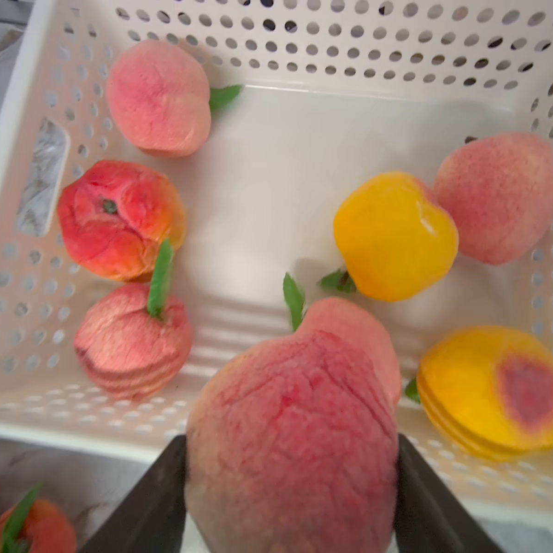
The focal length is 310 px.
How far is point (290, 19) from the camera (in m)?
0.200
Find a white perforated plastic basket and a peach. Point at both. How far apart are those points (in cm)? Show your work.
White perforated plastic basket: pixel (374, 81), depth ≈ 23.6 cm
Peach: pixel (500, 183), depth ≈ 16.7 cm
Gap in the image plane ≈ 10.3 cm
Depth gap = 23.6 − 16.7 = 6.9 cm
Distance = √(gap in the image plane² + depth gap²) = √(10.3² + 6.9²) = 12.4 cm
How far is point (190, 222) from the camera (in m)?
0.239
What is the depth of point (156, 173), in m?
0.192
